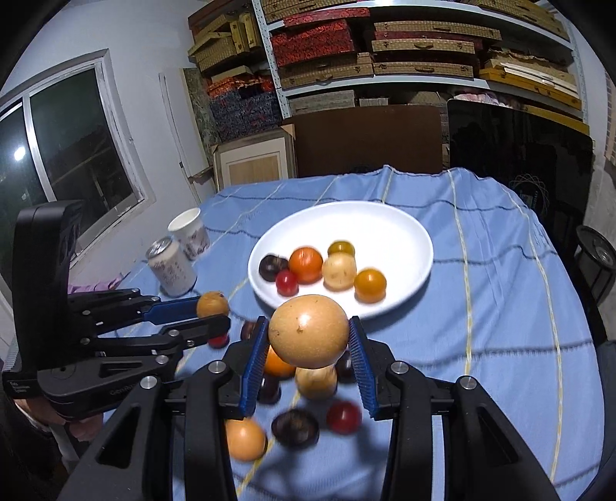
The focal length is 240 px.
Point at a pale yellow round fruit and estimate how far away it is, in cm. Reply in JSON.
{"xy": [308, 327], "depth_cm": 10.2}
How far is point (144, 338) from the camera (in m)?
0.111
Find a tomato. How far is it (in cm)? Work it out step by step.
Pixel: (370, 284)
Opposite edges: (370, 268), (370, 303)
Size in pixels = 303 - 268 = 35 px
Physical size ≈ 3.9 cm
Distance from the camera = focal length × physical size / size in pixels = 240 × 3.9 / 35 = 26.7 cm
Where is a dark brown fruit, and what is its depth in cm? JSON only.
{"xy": [296, 427], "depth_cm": 16.4}
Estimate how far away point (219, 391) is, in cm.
6.8
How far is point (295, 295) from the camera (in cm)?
29.5
